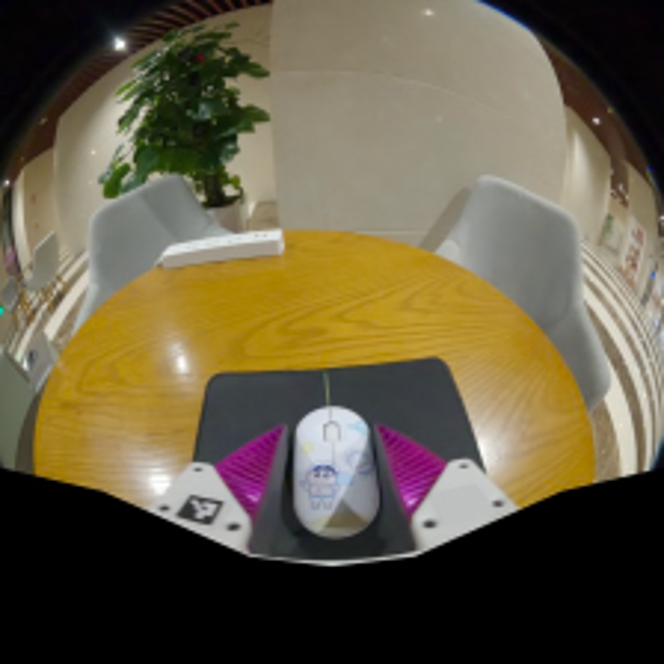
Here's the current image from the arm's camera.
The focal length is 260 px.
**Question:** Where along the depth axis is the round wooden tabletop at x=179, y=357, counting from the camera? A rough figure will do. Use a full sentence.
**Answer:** Looking through the camera, the round wooden tabletop at x=179, y=357 is about 26 centimetres away.

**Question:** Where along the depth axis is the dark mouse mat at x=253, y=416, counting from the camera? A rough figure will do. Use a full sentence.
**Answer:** Looking through the camera, the dark mouse mat at x=253, y=416 is about 22 centimetres away.

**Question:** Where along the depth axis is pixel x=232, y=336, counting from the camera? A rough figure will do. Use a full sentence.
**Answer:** Looking through the camera, pixel x=232, y=336 is about 29 centimetres away.

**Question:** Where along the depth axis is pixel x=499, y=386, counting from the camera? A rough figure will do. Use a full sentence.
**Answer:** Looking through the camera, pixel x=499, y=386 is about 23 centimetres away.

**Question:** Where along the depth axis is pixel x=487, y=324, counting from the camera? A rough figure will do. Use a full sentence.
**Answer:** Looking through the camera, pixel x=487, y=324 is about 30 centimetres away.

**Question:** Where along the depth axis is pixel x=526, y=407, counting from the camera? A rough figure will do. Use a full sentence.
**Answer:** Looking through the camera, pixel x=526, y=407 is about 21 centimetres away.

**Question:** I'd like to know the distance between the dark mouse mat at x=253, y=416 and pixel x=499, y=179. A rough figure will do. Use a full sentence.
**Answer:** Going straight from the dark mouse mat at x=253, y=416 to pixel x=499, y=179 covers 103 centimetres.

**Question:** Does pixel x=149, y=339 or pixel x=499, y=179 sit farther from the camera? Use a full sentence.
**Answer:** Ranking pixel x=149, y=339 and pixel x=499, y=179 by depth, the farther comes out as pixel x=499, y=179.

